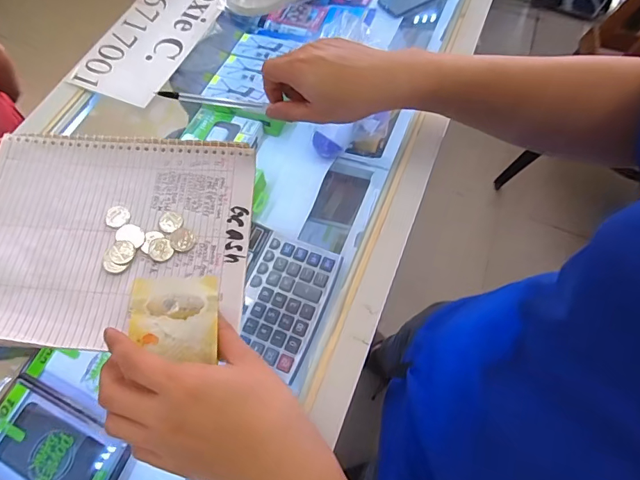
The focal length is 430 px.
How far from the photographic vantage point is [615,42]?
193.5 centimetres

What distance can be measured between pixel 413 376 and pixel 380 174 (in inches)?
13.81

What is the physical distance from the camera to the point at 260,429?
27.1 cm

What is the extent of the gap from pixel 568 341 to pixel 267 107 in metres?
0.327

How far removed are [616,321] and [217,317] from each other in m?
0.242

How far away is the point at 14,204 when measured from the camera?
0.367m

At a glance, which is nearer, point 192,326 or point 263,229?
point 192,326

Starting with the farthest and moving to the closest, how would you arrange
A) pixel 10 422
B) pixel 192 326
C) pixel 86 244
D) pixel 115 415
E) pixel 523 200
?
pixel 523 200, pixel 10 422, pixel 86 244, pixel 192 326, pixel 115 415

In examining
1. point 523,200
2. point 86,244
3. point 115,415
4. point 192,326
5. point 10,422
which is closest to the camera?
point 115,415

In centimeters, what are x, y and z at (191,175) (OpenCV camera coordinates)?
(-12.5, -6.2, 40.1)

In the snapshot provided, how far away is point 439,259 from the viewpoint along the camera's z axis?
1.730m

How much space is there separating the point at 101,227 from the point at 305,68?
23.6 centimetres

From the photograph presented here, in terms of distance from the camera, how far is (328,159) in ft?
2.348

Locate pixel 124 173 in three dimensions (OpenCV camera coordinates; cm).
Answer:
(-18.9, -6.4, 39.4)

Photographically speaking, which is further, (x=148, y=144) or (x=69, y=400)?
(x=69, y=400)

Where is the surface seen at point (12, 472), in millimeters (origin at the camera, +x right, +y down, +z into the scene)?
(-382, 288, 507)

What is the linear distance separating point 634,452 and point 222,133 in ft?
2.245

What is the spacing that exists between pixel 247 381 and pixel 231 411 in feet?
0.073

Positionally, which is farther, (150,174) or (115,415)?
(150,174)

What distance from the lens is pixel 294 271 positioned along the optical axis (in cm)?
60.8

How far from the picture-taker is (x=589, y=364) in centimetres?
24.7

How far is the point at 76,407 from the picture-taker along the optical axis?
1.762 feet

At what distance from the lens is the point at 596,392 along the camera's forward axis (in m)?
0.237
